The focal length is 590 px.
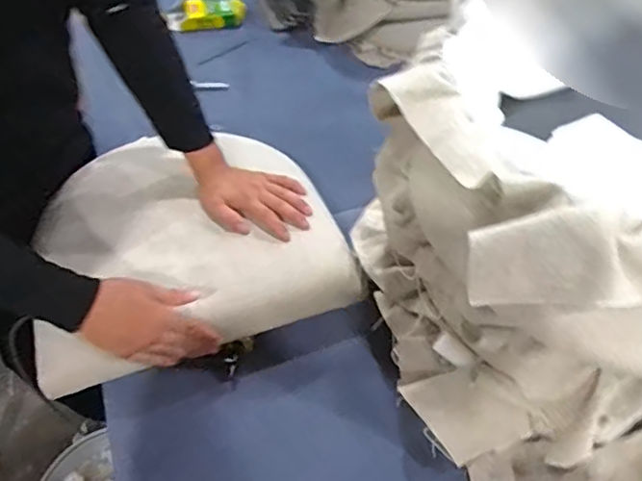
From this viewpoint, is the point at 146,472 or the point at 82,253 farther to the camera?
the point at 82,253

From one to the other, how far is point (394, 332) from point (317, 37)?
79.3 centimetres

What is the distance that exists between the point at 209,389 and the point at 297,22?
3.056 ft

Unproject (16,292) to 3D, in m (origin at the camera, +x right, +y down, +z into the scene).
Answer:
(-0.392, 0.068, 0.785)

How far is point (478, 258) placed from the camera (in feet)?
1.605

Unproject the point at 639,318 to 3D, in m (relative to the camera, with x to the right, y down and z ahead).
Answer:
(0.276, 0.068, 0.491)

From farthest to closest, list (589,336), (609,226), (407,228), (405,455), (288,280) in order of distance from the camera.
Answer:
(288,280) → (405,455) → (407,228) → (589,336) → (609,226)

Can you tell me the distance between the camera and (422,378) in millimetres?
742

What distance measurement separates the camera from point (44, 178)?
97.1cm

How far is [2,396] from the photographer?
162.4 centimetres

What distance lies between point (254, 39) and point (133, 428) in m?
0.937

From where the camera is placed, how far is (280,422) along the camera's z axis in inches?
31.47

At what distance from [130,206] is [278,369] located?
1.172ft

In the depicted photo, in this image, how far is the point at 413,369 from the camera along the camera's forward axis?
75.0 centimetres

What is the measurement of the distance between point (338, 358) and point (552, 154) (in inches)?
17.58

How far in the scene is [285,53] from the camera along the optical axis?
1.371 metres

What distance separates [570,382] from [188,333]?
1.549 feet

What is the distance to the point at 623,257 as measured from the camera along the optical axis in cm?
47.1

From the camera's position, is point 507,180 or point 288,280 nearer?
point 507,180

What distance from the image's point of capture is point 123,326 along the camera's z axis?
74.8 cm

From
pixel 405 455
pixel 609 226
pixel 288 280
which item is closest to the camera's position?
pixel 609 226

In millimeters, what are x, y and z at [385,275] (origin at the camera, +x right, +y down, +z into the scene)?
(89, 49, 808)
